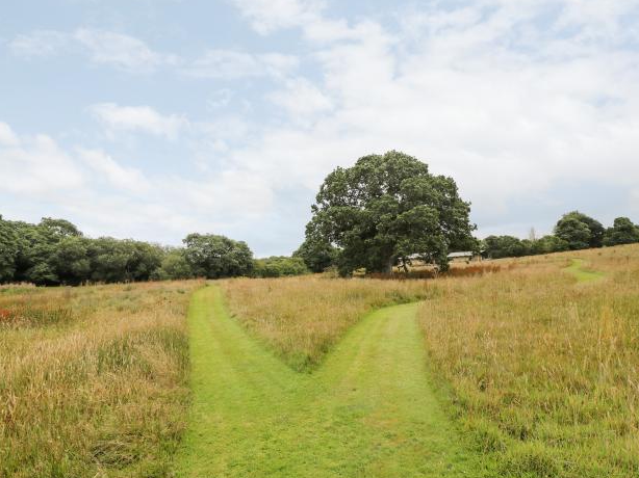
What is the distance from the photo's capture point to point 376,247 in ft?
89.6

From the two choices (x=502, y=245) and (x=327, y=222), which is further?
(x=502, y=245)

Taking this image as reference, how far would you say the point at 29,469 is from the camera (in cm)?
419

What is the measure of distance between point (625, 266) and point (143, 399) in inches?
1095

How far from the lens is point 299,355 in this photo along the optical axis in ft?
28.2

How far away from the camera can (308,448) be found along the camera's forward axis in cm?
496

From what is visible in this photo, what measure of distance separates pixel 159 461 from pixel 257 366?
13.0 ft

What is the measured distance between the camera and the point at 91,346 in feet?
27.1

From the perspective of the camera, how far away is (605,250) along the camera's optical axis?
38.8 meters

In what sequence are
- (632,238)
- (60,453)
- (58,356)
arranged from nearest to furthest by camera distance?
(60,453) < (58,356) < (632,238)

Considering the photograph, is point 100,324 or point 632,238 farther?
point 632,238

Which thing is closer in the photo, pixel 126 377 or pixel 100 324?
pixel 126 377

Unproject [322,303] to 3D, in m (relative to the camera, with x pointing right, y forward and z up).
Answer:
(0.11, 13.94, -2.72)

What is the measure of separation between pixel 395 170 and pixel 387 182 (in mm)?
1179

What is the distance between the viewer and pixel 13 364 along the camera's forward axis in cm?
692

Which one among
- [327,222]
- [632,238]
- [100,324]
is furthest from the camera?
[632,238]

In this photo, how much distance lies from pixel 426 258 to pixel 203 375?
22332mm

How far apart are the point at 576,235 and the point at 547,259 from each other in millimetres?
53283

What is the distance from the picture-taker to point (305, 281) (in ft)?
75.8

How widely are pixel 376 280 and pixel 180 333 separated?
1351 cm

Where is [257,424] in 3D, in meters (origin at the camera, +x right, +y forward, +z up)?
(-1.08, 5.77, -3.24)

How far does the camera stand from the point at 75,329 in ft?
36.6

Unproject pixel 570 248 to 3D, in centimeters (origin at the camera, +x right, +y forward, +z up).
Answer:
(5838, 7939, -241)
